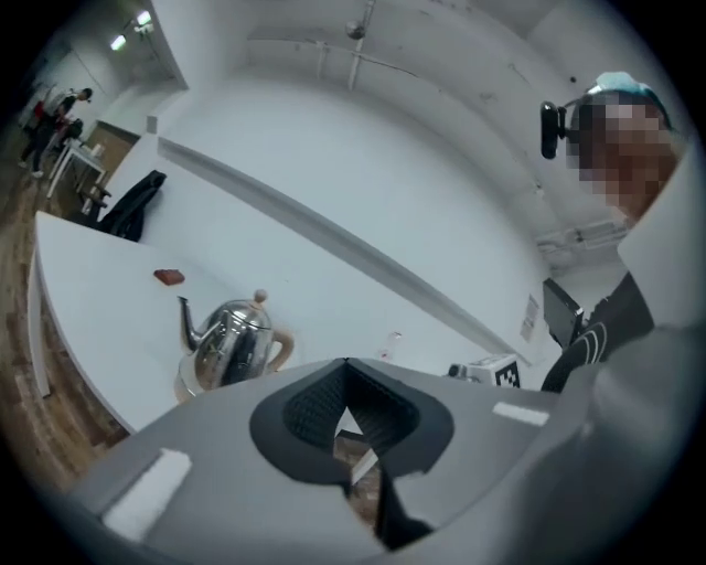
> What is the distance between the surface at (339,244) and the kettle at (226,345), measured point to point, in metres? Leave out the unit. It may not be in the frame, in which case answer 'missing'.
1.13
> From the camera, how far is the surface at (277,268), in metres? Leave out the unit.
1.17
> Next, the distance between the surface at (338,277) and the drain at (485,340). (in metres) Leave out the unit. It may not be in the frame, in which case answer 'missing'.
missing
